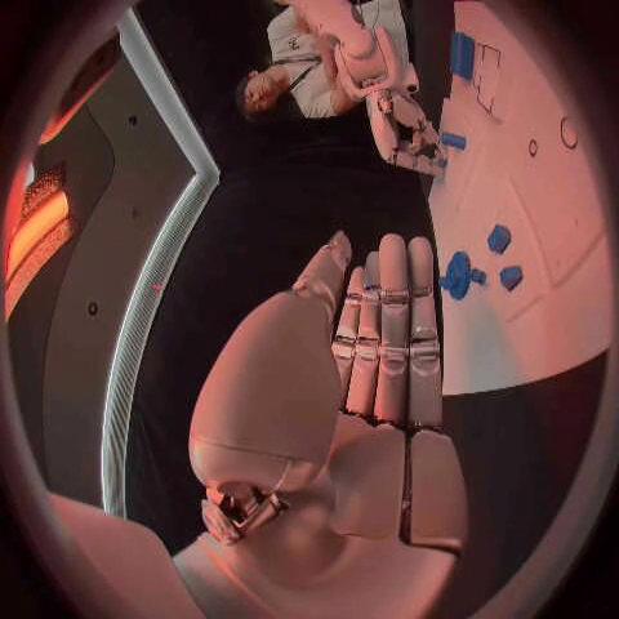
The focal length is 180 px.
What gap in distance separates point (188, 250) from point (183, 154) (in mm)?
931

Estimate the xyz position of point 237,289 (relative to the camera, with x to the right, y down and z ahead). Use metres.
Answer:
(-0.445, -0.095, 0.993)

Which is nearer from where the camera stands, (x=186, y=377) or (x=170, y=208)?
(x=186, y=377)

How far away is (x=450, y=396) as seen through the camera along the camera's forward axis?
0.724 ft

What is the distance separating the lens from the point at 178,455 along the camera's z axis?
747 mm

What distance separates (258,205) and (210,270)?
53.2cm

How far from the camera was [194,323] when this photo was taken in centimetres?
101.4

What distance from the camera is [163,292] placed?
1256 millimetres

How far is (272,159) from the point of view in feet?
4.683

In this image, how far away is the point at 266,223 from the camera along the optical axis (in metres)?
1.117

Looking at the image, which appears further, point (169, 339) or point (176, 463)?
point (169, 339)

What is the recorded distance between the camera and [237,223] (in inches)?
47.86

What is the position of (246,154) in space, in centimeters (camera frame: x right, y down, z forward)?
(-68.2, -130.8, 148.3)

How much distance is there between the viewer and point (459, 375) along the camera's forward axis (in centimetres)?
20.4

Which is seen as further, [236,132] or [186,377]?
[236,132]

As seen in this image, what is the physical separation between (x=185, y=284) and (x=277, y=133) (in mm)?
1349

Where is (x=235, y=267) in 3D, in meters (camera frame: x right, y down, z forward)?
(-0.498, -0.217, 1.060)

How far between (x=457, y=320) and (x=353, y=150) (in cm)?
137.4

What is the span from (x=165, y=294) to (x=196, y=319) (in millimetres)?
591

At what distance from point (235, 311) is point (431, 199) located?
3.247 feet

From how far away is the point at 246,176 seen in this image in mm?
1461
